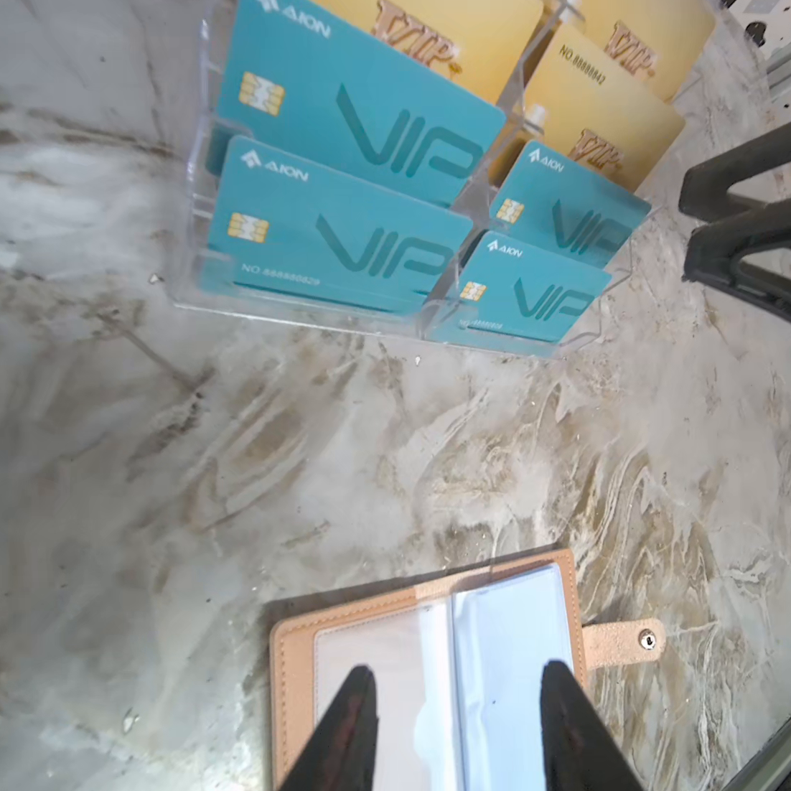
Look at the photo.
the chip-bearing teal card at x=321, y=235 size along longest axis (inches): 3
the chip-bearing teal card at x=321, y=235 depth value (inches): 6
